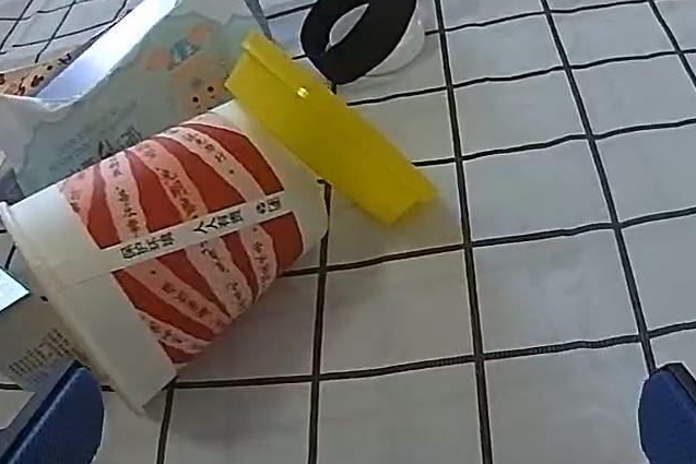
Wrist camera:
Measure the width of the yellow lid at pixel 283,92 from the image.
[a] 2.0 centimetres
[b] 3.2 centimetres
[a] 2.0 centimetres
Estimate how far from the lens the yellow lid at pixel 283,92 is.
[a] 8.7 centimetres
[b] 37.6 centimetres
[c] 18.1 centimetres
[c] 18.1 centimetres
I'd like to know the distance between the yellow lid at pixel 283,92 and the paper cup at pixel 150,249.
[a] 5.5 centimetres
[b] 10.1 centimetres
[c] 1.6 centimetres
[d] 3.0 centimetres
[a] 5.5 centimetres
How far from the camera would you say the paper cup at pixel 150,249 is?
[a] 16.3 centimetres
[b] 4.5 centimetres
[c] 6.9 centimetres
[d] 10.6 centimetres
[a] 16.3 centimetres
